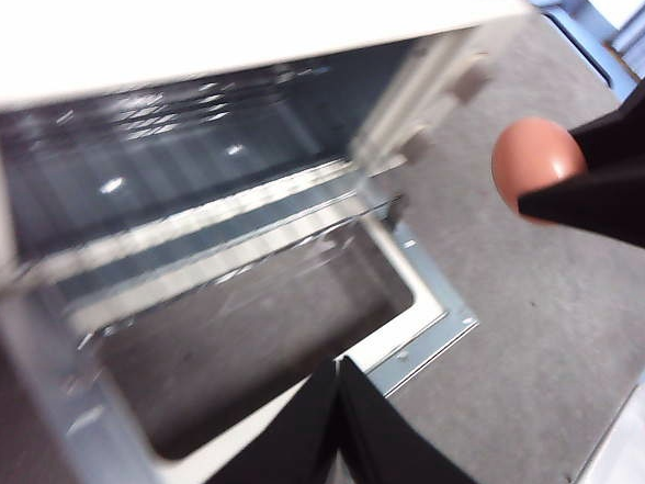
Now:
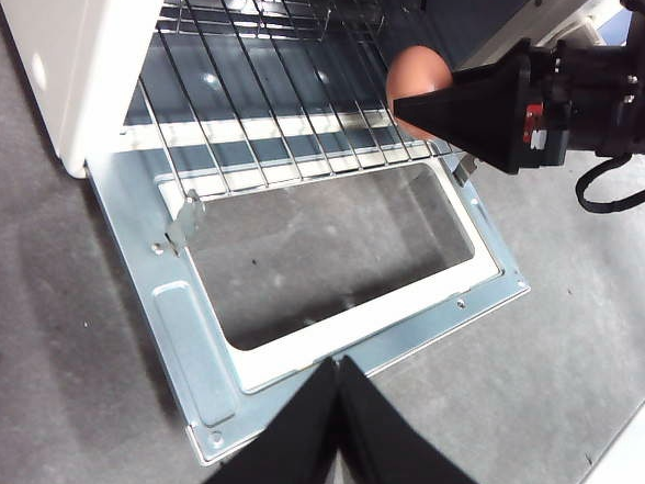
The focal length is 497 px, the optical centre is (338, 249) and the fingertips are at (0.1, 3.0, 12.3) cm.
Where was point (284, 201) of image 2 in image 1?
[215, 287]
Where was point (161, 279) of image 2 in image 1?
[75, 415]
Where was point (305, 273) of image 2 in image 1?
[243, 355]
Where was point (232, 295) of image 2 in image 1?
[165, 399]
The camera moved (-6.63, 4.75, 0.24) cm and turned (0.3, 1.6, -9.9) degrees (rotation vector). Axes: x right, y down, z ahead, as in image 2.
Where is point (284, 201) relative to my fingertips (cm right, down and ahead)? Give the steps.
Same point in image 1: (215, 287)
Lens distortion: small
Corrected for the turn = (215, 287) rotated by (-0.3, -1.6, 9.9) degrees = (195, 267)
Shift in x = 195 − 284 = -89 px
Pixels from centre = 195 − 338 = -143 px
Depth = (focal length × move right − pixels from centre × move ahead) / shift = (497 × (-6.63) − (-143) × 0.24) / (-89) = (-3295.11 − (-34.32)) / (-89) = -3260.79 / (-89) = 36.6 cm
Right of the camera = (x − centre x) × depth / focal length = (284 − 338) × 36.6 / 497 = -4.0 cm
Down from the camera = (y − centre y) × depth / focal length = (201 − 249) × 36.6 / 497 = -3.5 cm
Offset = (right, down, depth) − fingertips = (-4.0, -3.5, 36.6) − (0.1, 3.0, 12.3) = (-4.1, -6.5, 24.3) cm
Between the fingers? no
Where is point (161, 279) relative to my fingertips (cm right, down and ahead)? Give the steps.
Same point in image 1: (75, 415)
Lens distortion: small
Corrected for the turn = (75, 415) rotated by (-0.3, -1.6, 9.9) degrees = (31, 371)
Shift in x = 31 − 161 = -130 px
Pixels from centre = 31 − 338 = -307 px
Depth = (focal length × move right − pixels from centre × move ahead) / shift = (497 × (-6.63) − (-307) × 0.24) / (-130) = (-3295.11 − (-73.68)) / (-130) = -3221.43 / (-130) = 24.8 cm
Right of the camera = (x − centre x) × depth / focal length = (161 − 338) × 24.8 / 497 = -8.8 cm
Down from the camera = (y − centre y) × depth / focal length = (279 − 249) × 24.8 / 497 = 1.5 cm
Offset = (right, down, depth) − fingertips = (-8.8, 1.5, 24.8) − (0.1, 3.0, 12.3) = (-8.9, -1.5, 12.5) cm
Between the fingers? no
